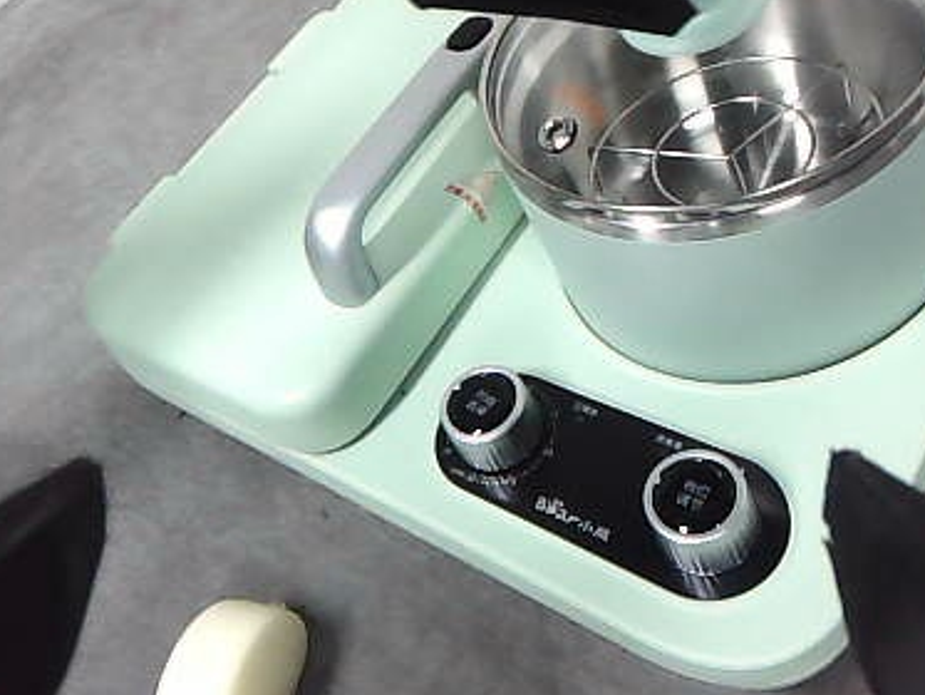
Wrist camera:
- claw alignment to the buns @ (231, 691): 8.3 centimetres left, 22.9 centimetres down
